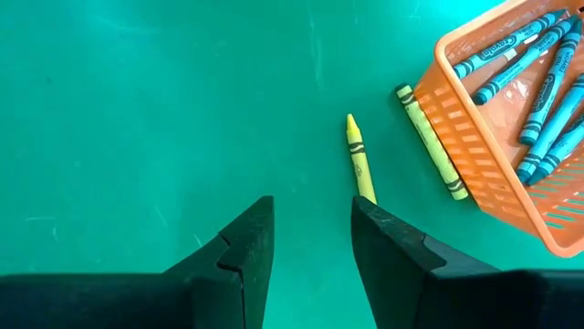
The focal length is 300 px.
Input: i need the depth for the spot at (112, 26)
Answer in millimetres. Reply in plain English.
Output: The camera is separated from the spot at (112, 26) by 182 mm.
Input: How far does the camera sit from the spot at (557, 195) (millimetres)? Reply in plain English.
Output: From the lens, the spot at (557, 195) is about 164 mm away.
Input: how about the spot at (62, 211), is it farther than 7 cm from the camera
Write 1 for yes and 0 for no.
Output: 1
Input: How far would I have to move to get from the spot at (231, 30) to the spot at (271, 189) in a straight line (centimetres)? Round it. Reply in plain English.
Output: Measured in 3D, the distance from the spot at (231, 30) to the spot at (271, 189) is 10 cm.
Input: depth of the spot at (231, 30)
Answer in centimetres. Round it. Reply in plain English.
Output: In camera coordinates, the spot at (231, 30) has a depth of 19 cm.
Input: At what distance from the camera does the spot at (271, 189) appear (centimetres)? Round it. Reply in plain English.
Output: Looking through the camera, the spot at (271, 189) is about 18 cm away.
